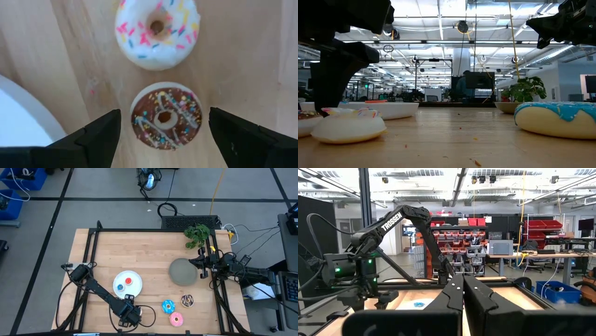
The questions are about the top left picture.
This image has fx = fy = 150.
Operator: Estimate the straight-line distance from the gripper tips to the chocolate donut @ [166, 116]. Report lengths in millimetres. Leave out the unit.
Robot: 13
